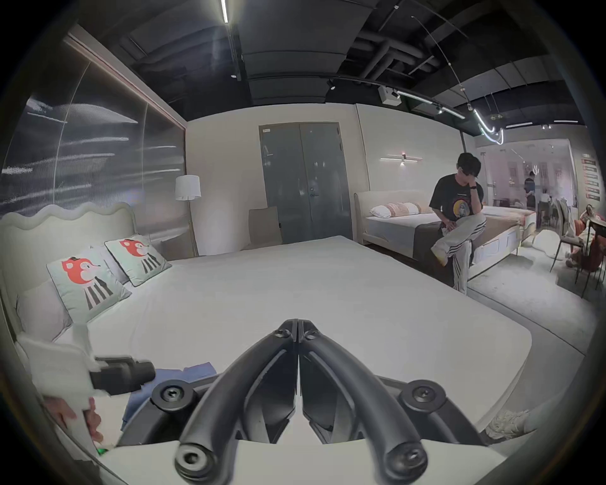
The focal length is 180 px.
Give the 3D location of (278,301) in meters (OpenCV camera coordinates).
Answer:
(-0.081, 0.193, 0.575)

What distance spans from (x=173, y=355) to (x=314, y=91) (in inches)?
139.71

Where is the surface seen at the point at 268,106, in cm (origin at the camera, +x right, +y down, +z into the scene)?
(-62.5, -247.5, 258.8)

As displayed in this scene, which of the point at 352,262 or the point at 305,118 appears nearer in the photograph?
the point at 352,262

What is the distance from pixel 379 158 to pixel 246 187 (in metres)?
2.540

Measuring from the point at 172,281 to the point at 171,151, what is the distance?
2460 millimetres

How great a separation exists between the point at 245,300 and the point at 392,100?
14.382ft

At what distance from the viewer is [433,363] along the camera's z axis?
0.232 meters

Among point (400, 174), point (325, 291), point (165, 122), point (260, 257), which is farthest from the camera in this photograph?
point (400, 174)

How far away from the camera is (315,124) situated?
2.780 m

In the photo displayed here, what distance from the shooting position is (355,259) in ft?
2.947

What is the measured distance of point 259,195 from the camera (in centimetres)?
288.4

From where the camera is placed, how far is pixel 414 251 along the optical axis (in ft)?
5.663

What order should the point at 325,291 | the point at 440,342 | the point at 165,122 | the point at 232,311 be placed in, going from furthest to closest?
the point at 165,122, the point at 325,291, the point at 232,311, the point at 440,342

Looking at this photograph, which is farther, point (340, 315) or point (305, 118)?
point (305, 118)

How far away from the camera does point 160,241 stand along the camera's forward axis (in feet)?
5.802

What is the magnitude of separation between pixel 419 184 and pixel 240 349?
424.1 cm

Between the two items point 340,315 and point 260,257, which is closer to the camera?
point 340,315

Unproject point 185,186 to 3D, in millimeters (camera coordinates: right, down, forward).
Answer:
(-1524, -736, 1938)

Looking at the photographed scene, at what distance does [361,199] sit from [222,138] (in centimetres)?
266.9

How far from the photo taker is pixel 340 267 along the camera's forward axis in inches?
32.32

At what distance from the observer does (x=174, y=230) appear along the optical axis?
2.127m

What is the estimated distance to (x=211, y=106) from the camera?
2423 mm
